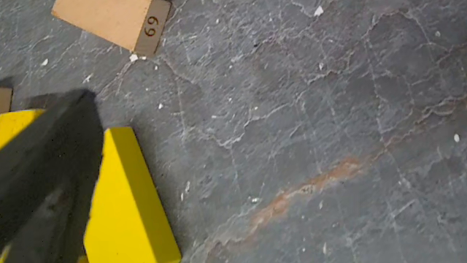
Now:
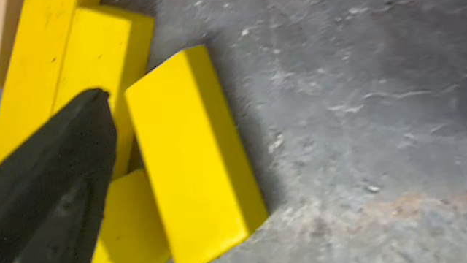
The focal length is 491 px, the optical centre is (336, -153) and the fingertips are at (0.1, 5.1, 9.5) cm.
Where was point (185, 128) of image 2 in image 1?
[113, 200]
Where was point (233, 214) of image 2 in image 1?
out of view
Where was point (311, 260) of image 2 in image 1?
out of view
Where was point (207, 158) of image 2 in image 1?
[130, 221]
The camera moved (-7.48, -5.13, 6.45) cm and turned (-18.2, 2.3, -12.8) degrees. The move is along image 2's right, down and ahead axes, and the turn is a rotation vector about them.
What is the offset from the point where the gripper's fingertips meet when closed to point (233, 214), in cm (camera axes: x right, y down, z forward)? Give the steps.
Same point in image 1: out of view, so can't triangulate
Depth by eye ≈ 16.2 cm
Right of the camera ≈ -3.4 cm
Down from the camera ≈ 11.3 cm
From the fingertips = (right, down, depth) - fingertips = (-3.4, 11.3, 16.2) - (0.1, 5.1, 9.5) = (-3.5, 6.2, 6.7) cm
Between the fingers? no
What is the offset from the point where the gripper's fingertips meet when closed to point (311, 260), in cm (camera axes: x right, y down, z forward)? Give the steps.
Same point in image 1: out of view, so can't triangulate
Depth by eye ≈ 16.4 cm
Right of the camera ≈ -0.8 cm
Down from the camera ≈ 12.9 cm
From the fingertips = (right, down, depth) - fingertips = (-0.8, 12.9, 16.4) - (0.1, 5.1, 9.5) = (-0.9, 7.8, 6.9) cm
Between the fingers? no
